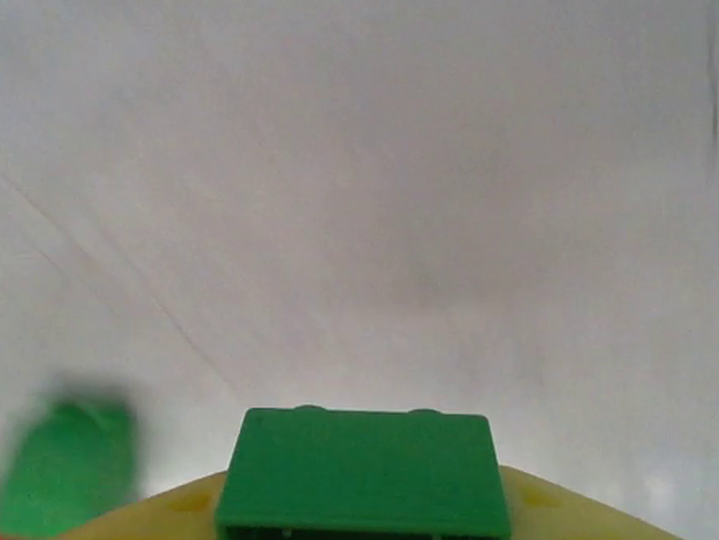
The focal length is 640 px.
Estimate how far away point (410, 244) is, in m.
0.181
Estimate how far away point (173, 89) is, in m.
0.185
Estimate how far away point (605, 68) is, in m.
0.165
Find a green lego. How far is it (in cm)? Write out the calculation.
Position in the image: (361, 519)
Edges: (216, 529), (510, 529)
Span in the image = 510 - 216 = 294 px
True span ≈ 3.1 cm
Distance = focal length · true span / span in the image = 640 · 3.1 / 294 = 6.7 cm
